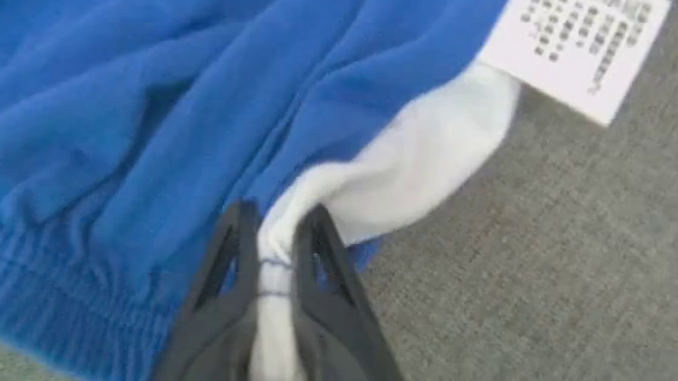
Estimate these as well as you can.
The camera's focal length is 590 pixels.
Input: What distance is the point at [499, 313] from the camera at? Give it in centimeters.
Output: 14
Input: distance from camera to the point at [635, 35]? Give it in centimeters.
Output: 11
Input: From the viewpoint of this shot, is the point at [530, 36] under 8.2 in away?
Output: Yes
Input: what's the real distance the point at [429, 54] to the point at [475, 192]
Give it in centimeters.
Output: 4
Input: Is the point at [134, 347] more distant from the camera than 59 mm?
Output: Yes
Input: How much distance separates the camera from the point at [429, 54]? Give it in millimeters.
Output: 115
